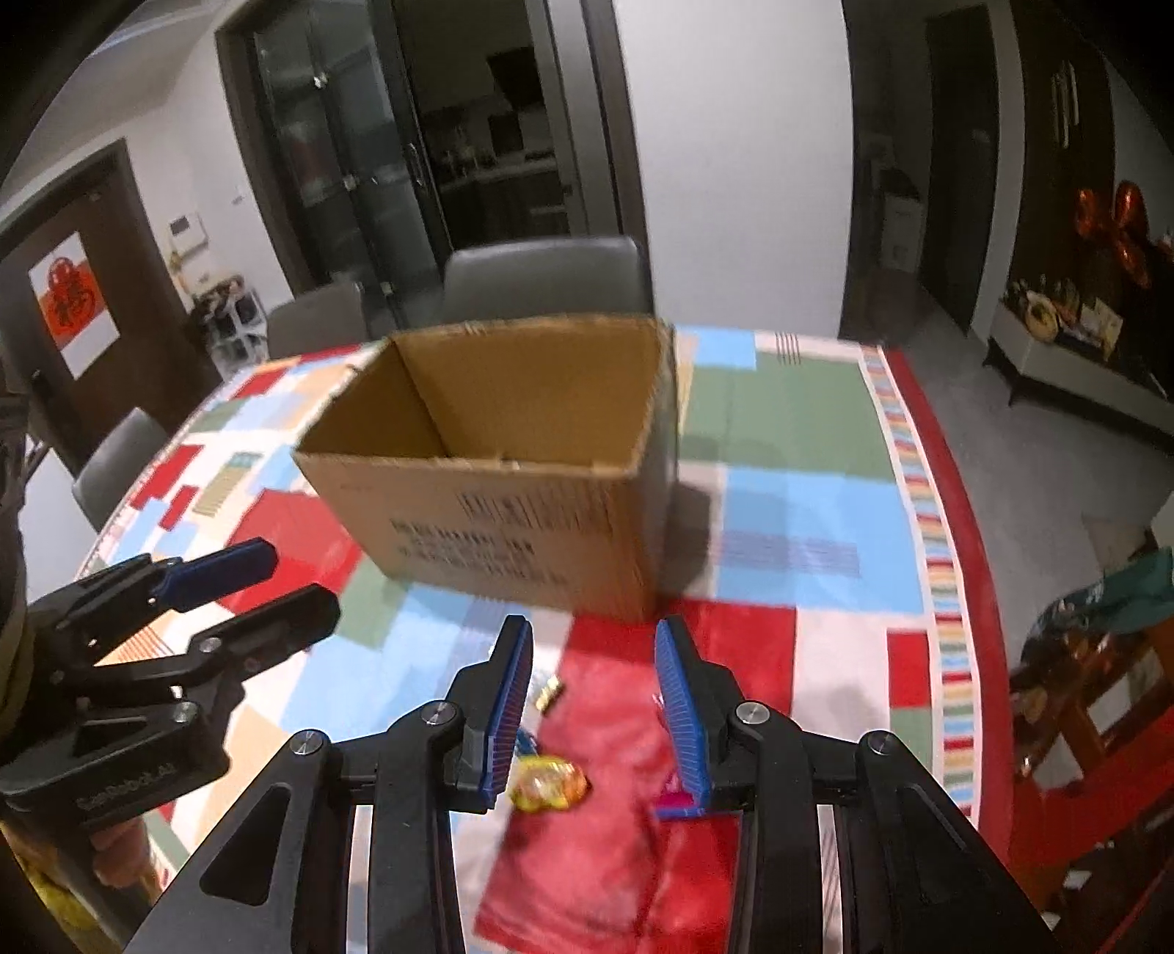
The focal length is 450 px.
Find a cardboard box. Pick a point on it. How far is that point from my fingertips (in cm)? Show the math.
Where the fingertips would meet: pixel (597, 629), depth ≈ 12.9 cm
Cardboard box: pixel (552, 445), depth ≈ 39.0 cm
Ahead = object depth - fingertip depth = 39.0 - 12.9 = 26.1 cm
Right of the fingertips ≈ -3.8 cm
Down from the fingertips ≈ -8.8 cm
Straight-line distance = √(ahead² + right² + down²) = √(26.1² + (-3.8)² + (-8.8)²) = 27.8 cm
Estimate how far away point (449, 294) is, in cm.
70.6
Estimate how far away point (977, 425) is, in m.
1.338
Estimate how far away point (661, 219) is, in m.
1.095
